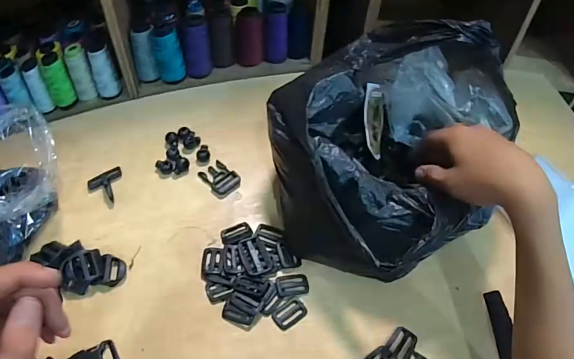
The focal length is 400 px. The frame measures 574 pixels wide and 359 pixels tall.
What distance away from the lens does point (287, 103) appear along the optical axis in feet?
1.238

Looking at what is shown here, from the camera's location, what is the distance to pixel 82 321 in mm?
357

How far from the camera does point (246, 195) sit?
0.462 m

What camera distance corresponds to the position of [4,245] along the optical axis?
0.378 m

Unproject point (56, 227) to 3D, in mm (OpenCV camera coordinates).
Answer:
(-280, 47, 422)

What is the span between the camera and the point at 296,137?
35.7cm

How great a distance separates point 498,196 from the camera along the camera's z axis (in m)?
0.282

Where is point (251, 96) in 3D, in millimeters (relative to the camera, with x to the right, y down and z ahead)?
(-51, -122, 569)

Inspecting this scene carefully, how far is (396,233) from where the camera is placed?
35.0 centimetres

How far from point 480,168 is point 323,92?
151 mm

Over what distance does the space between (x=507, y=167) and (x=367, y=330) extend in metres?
0.209

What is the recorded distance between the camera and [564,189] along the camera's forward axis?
49.2 cm

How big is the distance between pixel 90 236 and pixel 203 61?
395 mm

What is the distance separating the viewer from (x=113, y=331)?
0.354m

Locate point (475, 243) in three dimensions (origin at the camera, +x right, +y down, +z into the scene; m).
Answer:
(0.229, 0.070, 0.440)
